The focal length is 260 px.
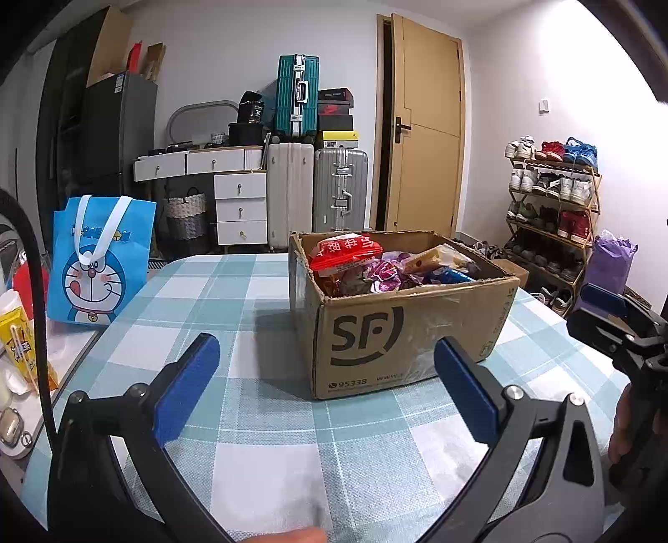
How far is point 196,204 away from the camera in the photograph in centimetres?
198.8

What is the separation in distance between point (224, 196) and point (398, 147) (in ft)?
6.546

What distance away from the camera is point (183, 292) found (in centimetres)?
44.2

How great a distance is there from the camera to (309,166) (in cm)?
201.4

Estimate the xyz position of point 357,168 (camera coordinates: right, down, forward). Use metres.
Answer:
(0.270, -0.803, 2.104)

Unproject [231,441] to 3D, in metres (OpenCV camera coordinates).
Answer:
(-0.089, 0.168, 0.187)

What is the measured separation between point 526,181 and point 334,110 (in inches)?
70.99

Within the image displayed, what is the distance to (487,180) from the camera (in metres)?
2.644

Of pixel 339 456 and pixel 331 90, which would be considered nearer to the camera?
pixel 339 456

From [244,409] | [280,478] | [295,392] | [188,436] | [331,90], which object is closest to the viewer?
[280,478]

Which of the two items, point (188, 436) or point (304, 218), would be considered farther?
point (304, 218)

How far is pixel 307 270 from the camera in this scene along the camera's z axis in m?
0.250

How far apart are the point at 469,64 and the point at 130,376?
14.446ft

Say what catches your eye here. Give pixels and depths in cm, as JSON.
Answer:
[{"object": "snack box", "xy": [400, 334], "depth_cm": 22.4}]

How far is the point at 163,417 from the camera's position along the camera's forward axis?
51 mm

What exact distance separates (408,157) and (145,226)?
292.8 cm

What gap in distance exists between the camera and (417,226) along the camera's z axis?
3134 millimetres

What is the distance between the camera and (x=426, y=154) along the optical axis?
9.233 ft
